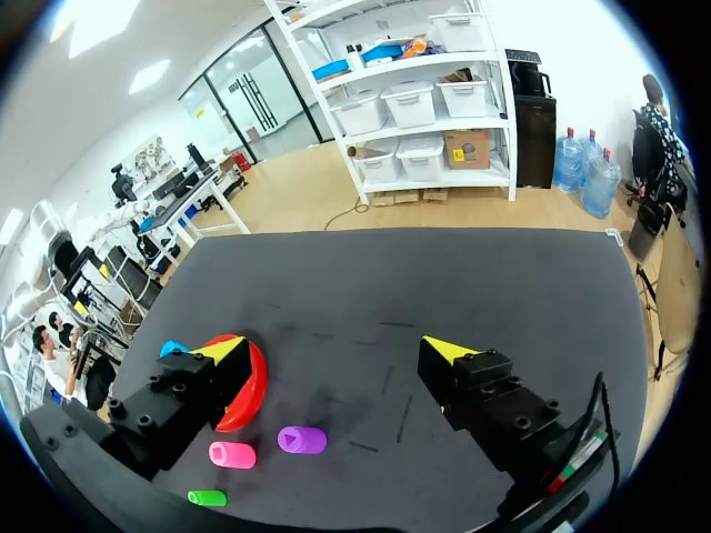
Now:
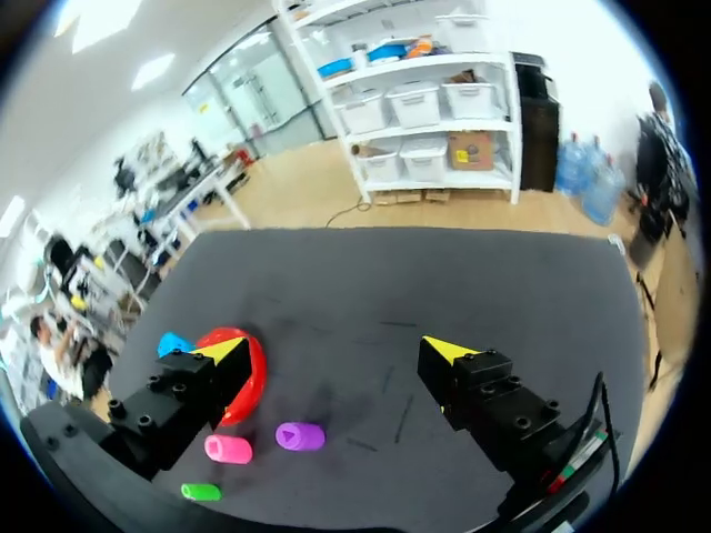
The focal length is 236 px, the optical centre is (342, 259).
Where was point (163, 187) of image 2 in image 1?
[162, 193]
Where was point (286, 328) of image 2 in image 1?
[285, 332]
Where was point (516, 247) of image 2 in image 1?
[513, 245]
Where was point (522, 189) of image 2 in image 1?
[519, 186]
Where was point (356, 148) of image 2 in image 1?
[352, 149]
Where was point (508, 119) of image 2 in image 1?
[503, 116]
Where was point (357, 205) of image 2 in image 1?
[355, 207]
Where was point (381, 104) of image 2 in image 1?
[377, 105]
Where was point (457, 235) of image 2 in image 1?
[454, 235]
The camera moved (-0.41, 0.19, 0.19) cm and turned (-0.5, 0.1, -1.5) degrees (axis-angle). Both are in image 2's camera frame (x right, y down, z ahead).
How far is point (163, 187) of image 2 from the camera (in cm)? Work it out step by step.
Same point in image 1: (162, 193)
Lens distortion: too large to triangulate
Depth by eye ≈ 161.7 cm
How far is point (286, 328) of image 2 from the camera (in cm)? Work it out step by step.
Same point in image 1: (285, 332)
Lens distortion: small
With the camera's turn undone = (285, 332) rotated by (0.5, -0.1, 1.5) degrees = (283, 328)
Disparity in x = 283 − 286 = -3 px, too small to triangulate
Depth by eye ≈ 34.7 cm
